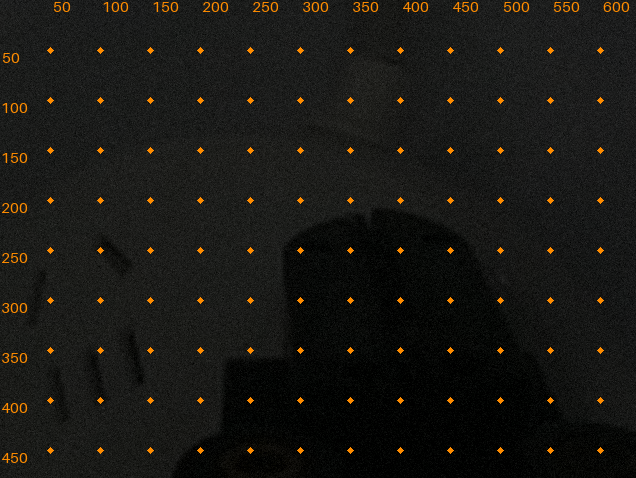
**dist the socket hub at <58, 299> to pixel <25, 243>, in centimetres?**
1.1 cm

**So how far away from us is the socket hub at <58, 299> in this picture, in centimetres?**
13.2 cm

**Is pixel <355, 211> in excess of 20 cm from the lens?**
No

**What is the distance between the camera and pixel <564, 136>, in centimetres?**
13.6 cm

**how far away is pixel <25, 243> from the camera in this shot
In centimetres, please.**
13.8 cm

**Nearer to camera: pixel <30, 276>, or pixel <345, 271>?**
Pixel <345, 271>

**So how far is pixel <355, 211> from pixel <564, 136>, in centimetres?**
4.7 cm

